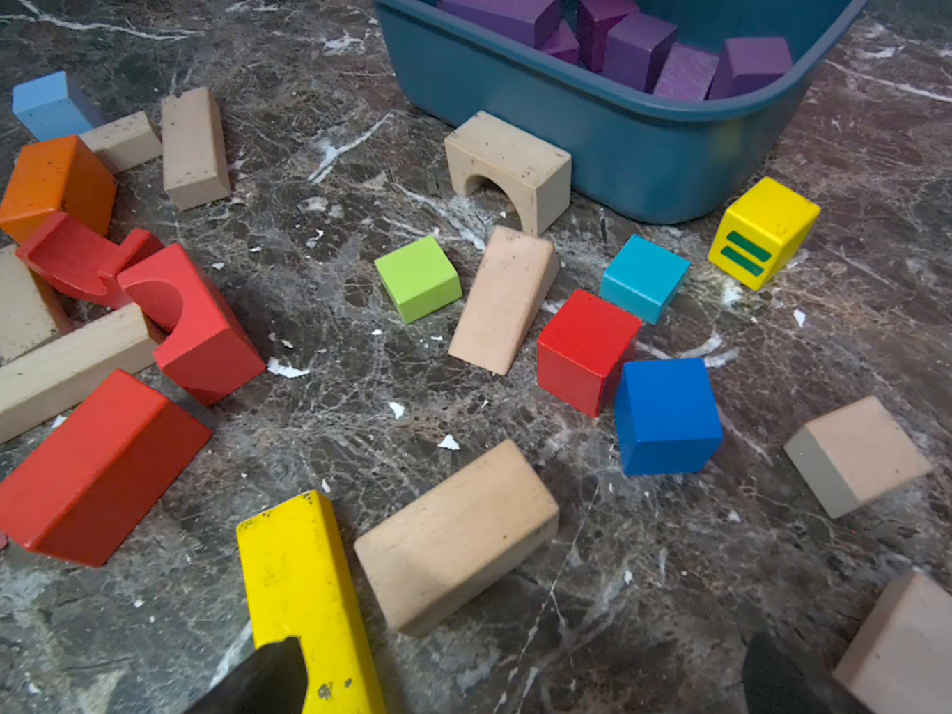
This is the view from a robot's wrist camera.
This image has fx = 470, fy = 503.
Prompt: Which way is the tan block at (925,665), left or right of the gripper jaws?
Response: Right.

Prompt: Which way is the orange block at (56,180) from the gripper, left or right?
Response: Left.

Prompt: Relative to the TCP, is the yellow bar off to the right?
Response: No.

Prompt: quick one: wrist camera frame, up or down for the fingers to point at the orange block at (56,180)
Response: Up.

Prompt: How far does the TCP still need to travel forward to reach the level of the tan block at (925,665) (centimeters)?
Response: 2.7 centimetres.

Prompt: If the end effector travels 2 centimetres straight along where it's pointed, does it stop short of the yellow bar?
Response: Yes.

